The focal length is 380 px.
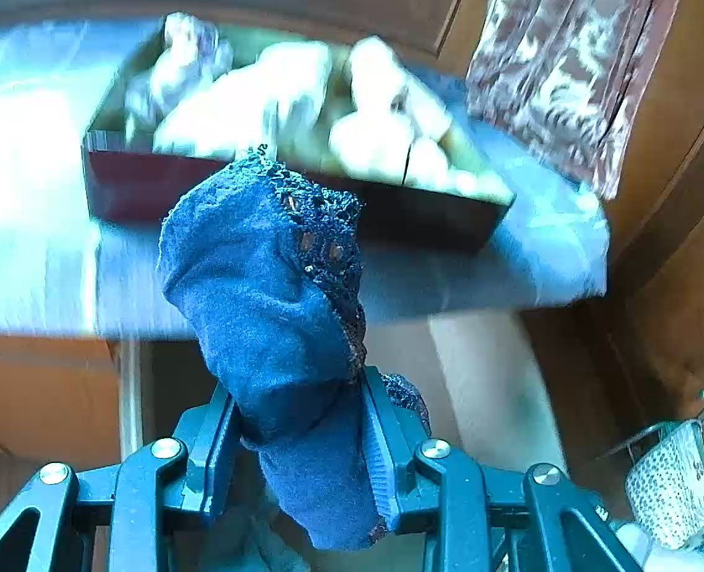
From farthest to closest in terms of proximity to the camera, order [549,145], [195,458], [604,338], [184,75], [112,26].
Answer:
1. [604,338]
2. [549,145]
3. [112,26]
4. [184,75]
5. [195,458]

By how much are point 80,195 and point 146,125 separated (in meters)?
0.080

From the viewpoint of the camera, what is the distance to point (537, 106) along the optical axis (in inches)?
18.88

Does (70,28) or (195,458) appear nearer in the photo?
(195,458)

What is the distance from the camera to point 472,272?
0.881ft

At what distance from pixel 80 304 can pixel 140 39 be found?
37.3 centimetres

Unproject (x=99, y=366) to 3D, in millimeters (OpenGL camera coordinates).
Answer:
(-220, -75, -278)

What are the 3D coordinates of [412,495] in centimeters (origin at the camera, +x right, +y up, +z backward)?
(1.4, -4.3, -7.0)

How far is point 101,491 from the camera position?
0.058 m

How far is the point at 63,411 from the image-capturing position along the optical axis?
13.57 inches

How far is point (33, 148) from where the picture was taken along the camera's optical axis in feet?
0.616

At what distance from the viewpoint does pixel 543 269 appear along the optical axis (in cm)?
30.6

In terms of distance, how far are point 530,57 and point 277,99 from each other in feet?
1.443

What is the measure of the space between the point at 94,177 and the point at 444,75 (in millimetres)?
603

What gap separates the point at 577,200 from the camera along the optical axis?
433 millimetres

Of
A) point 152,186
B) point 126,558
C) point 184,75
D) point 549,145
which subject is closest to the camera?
point 126,558

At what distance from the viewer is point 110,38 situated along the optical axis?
31.9 centimetres

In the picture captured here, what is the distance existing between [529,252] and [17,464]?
38.84 inches

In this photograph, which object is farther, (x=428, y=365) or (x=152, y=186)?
(x=428, y=365)

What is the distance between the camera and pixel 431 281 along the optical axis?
0.249m

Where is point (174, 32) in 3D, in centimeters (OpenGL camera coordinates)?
(-15.0, 22.7, -25.6)

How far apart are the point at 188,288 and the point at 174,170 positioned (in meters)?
0.094

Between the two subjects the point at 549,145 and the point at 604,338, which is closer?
the point at 549,145
